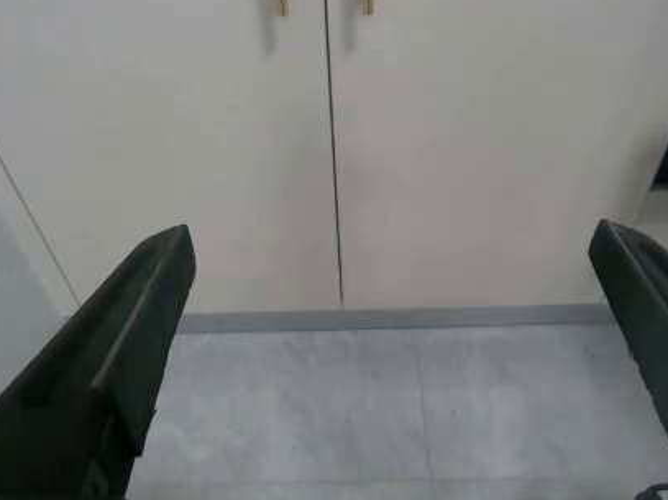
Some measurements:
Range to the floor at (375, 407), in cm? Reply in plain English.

Seen from the camera, the floor at (375, 407) lies at a depth of 87.3 centimetres.

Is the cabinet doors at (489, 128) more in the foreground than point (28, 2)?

no

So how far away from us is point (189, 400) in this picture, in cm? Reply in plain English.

Relative to the camera, point (189, 400) sits at a depth of 89.9 centimetres.

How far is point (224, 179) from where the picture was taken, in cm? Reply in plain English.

Measured from the camera, point (224, 179) is 68.6 centimetres away.

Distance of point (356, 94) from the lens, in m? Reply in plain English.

In this image, the depth of point (356, 94) is roughly 0.605 metres.

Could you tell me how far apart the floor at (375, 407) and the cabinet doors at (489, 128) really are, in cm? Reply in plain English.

In the real scene, the floor at (375, 407) and the cabinet doors at (489, 128) are separated by 48.9 centimetres, point to point.

